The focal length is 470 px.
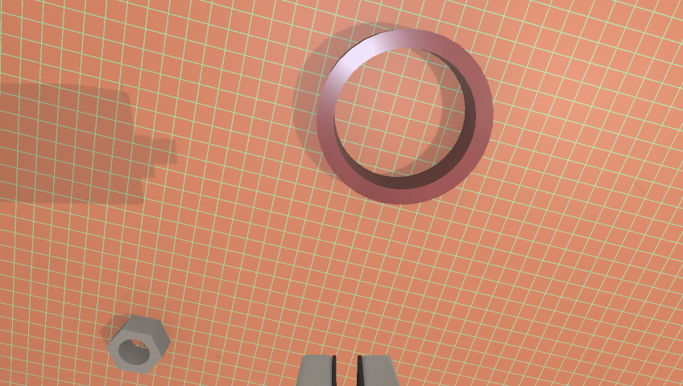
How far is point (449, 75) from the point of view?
264mm

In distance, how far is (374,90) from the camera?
267 millimetres

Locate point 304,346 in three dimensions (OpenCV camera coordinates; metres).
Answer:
(-0.026, 0.107, 0.324)

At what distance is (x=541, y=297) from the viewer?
1.020 feet

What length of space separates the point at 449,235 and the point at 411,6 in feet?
0.455

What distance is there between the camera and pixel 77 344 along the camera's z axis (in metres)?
0.325

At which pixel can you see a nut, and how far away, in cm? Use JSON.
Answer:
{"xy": [134, 353], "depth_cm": 31.9}

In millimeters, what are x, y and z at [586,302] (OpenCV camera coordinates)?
(164, 74, 312)

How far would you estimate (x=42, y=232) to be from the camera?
297 millimetres

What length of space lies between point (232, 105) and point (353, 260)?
0.122 meters

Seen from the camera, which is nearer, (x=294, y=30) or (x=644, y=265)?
(x=294, y=30)

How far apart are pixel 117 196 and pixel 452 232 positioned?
0.210 meters

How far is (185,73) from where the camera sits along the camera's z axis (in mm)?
265

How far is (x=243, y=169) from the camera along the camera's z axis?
0.283 metres

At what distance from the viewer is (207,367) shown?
0.331 m

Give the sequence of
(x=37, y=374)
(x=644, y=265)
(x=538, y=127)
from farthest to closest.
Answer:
(x=37, y=374) > (x=644, y=265) > (x=538, y=127)

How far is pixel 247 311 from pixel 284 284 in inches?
1.32
